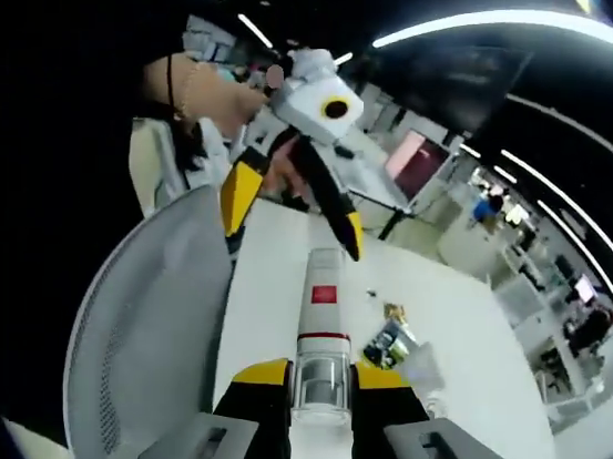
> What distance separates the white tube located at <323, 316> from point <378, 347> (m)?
0.359
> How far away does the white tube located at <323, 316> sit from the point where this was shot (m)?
0.120
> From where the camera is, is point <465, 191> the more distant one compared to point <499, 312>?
Yes
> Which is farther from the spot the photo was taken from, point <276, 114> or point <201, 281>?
point <201, 281>
